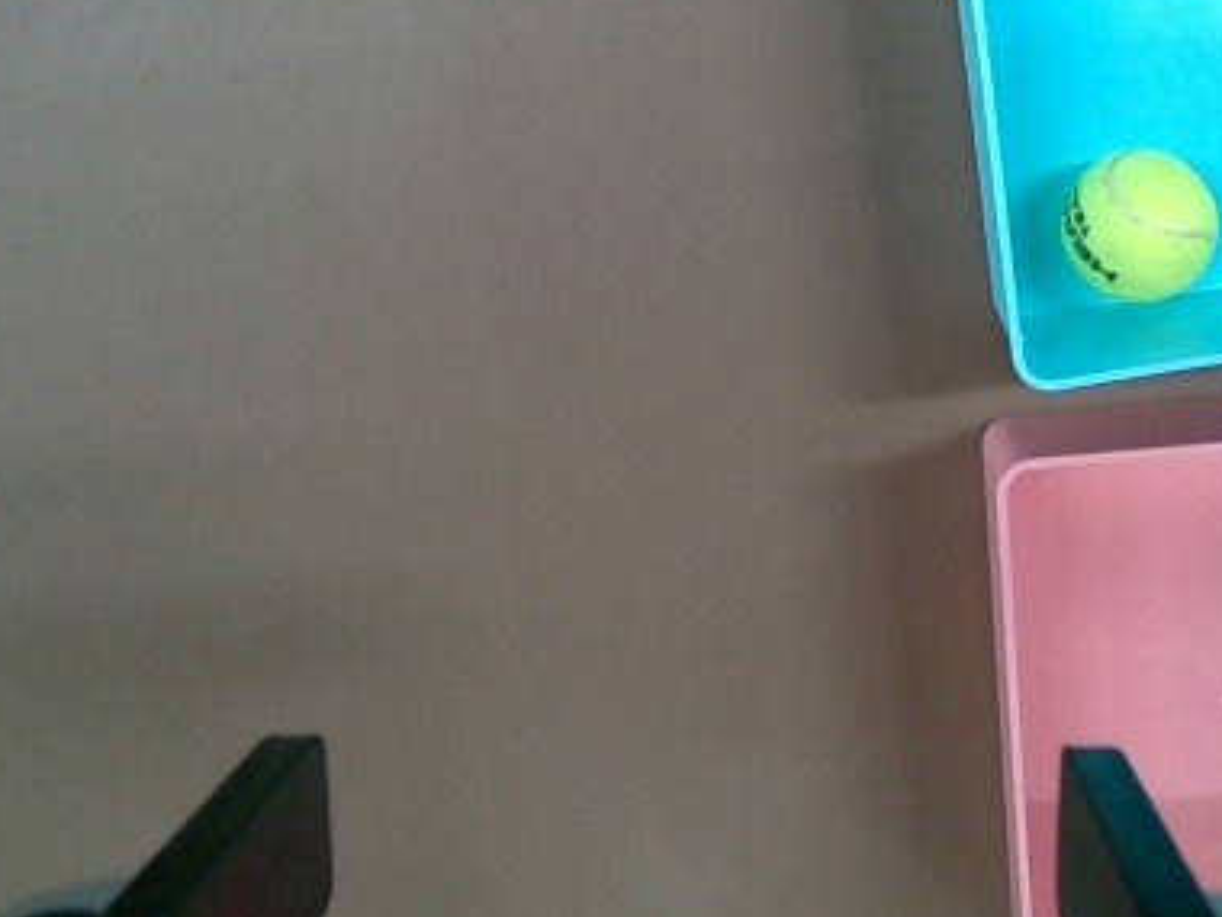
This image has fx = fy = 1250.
Seen from the camera, the yellow-green tennis ball seen at (1139, 217) lies at a depth of 52.0 cm.
The estimated width of the yellow-green tennis ball seen at (1139, 217) is 6.4 cm.
